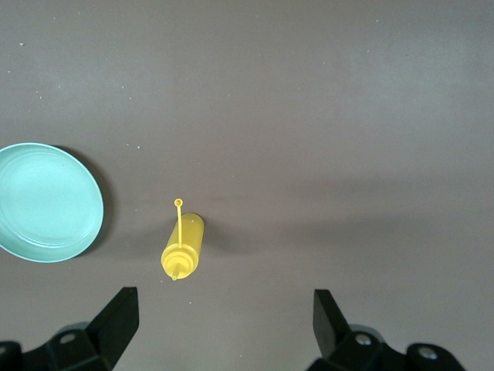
### What forward distance along the tool axis separates the fingertips from the yellow squeeze bottle?
1) 0.208 metres
2) 0.079 metres
3) 0.339 metres
4) 0.128 metres
1)

### How much lateral travel brings the tool tip in line with the yellow squeeze bottle?
1) 0.071 metres to the right
2) 0.071 metres to the left
2)

